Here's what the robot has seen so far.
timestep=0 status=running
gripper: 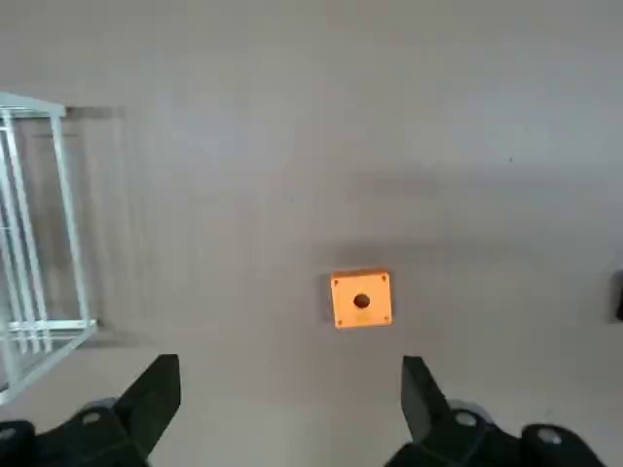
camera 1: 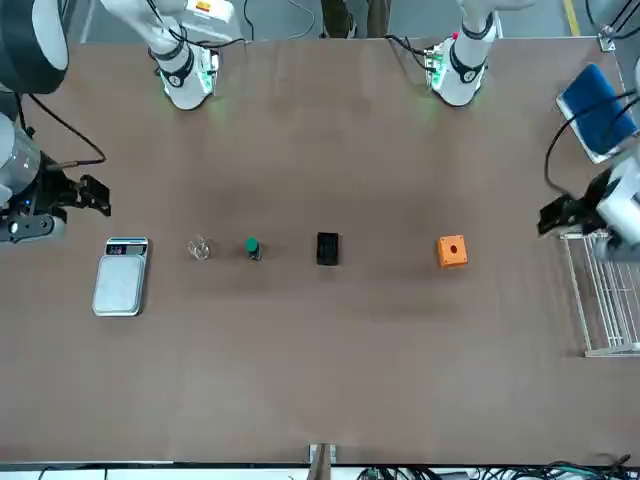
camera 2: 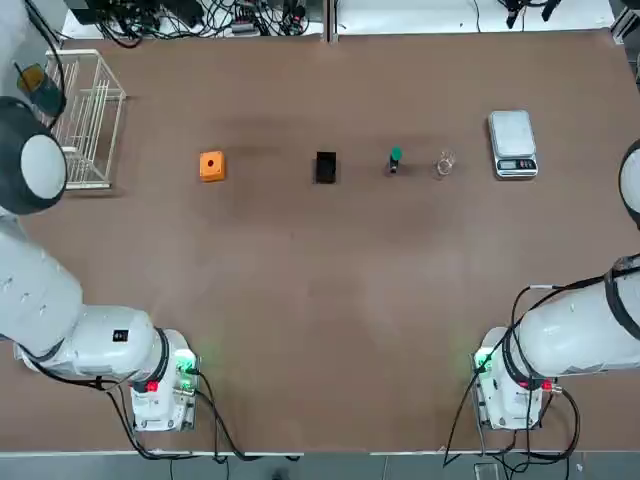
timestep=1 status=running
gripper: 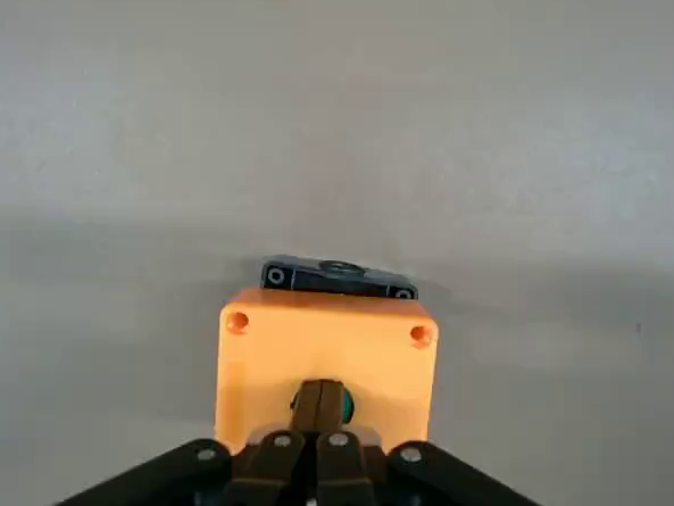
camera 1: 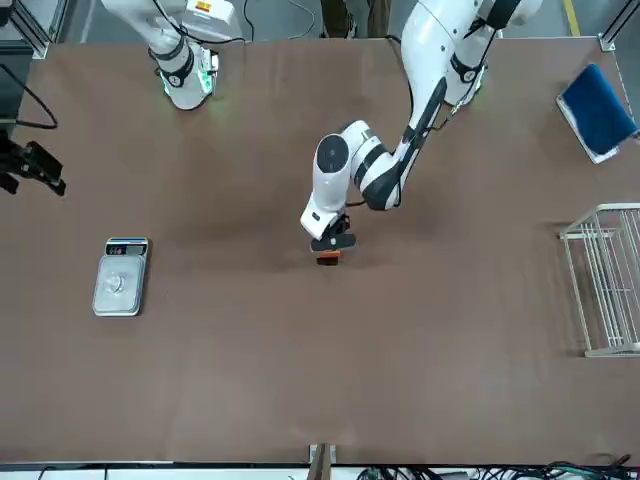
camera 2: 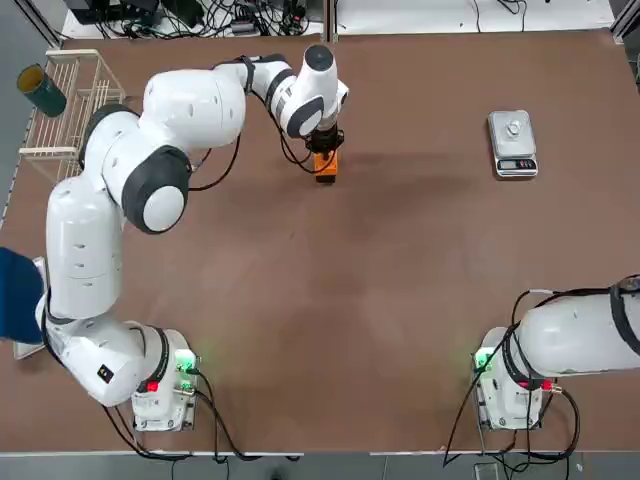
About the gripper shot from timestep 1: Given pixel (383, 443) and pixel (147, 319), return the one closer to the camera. pixel (383, 443)
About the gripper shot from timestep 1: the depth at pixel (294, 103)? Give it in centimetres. 21.9
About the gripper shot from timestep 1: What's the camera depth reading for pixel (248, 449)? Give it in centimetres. 11.0
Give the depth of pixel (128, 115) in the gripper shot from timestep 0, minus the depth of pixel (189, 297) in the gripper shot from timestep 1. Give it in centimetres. 26.6
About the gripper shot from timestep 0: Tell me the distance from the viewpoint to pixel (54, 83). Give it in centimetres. 48.5
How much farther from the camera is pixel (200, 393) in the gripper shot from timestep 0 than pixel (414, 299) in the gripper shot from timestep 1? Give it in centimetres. 38.0
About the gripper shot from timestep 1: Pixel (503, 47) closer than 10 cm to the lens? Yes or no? No
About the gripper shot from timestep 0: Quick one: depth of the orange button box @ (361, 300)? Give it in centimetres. 51.8
